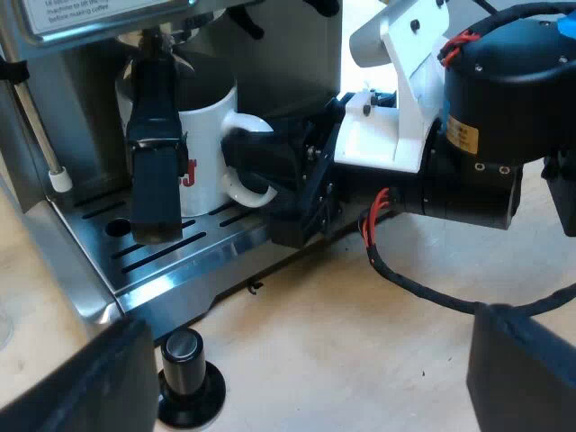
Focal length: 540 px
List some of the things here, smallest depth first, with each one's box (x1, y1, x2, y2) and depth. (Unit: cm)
- black portafilter: [126, 53, 188, 245], 24.5 cm
- black coffee tamper: [158, 328, 226, 429], 34.2 cm
- silver espresso machine: [0, 0, 342, 339], 39.1 cm

